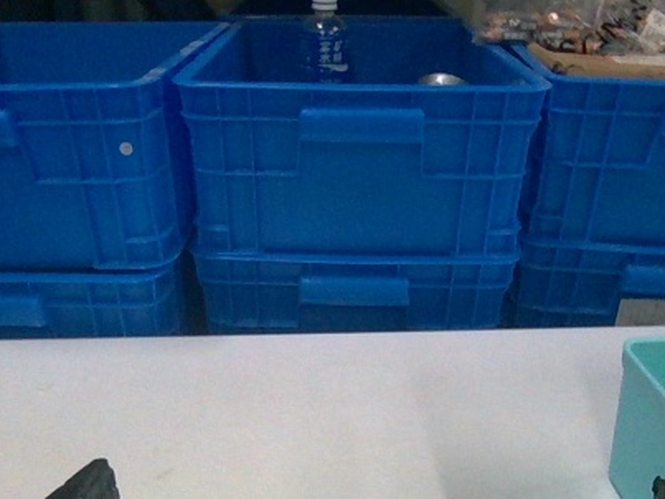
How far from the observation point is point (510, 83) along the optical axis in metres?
0.648

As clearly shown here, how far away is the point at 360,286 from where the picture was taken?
626 mm

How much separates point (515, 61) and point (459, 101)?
0.467 feet

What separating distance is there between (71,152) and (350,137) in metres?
0.225

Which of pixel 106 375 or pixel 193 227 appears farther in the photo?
pixel 193 227

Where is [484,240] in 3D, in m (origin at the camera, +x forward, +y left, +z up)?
(0.627, -0.141, 0.007)

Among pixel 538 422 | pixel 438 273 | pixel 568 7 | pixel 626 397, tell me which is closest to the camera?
pixel 626 397

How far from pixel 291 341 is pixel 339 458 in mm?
157

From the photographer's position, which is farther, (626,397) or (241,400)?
(241,400)

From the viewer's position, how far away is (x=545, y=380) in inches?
21.14

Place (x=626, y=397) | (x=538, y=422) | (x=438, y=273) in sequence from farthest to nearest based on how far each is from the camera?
(x=438, y=273) → (x=538, y=422) → (x=626, y=397)

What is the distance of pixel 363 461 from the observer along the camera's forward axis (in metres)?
0.450

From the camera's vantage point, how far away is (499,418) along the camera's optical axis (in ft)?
1.616

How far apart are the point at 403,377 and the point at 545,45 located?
450mm

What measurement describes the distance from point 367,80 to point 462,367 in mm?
530

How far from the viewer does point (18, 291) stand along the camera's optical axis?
0.586m

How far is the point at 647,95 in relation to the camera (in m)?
0.603

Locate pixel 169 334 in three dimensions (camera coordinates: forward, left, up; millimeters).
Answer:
(629, 155, -82)

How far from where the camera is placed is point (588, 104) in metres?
0.610

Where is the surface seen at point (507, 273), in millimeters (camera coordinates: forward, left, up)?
(639, -167, -24)

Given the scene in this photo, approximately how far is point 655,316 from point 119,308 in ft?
1.771

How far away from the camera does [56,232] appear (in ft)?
1.876

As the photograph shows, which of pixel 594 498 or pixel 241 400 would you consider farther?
pixel 241 400
